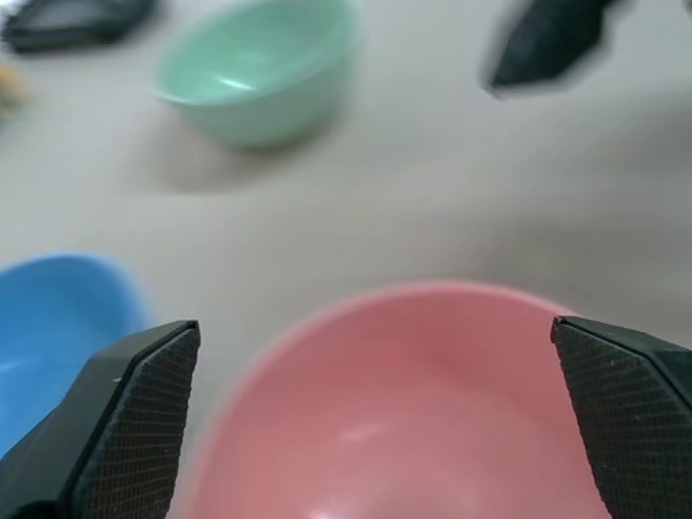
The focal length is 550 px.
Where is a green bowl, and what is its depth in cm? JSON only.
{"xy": [255, 51], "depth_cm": 40.4}
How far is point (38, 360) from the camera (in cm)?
27.6
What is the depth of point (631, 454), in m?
0.077
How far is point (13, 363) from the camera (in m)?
0.274
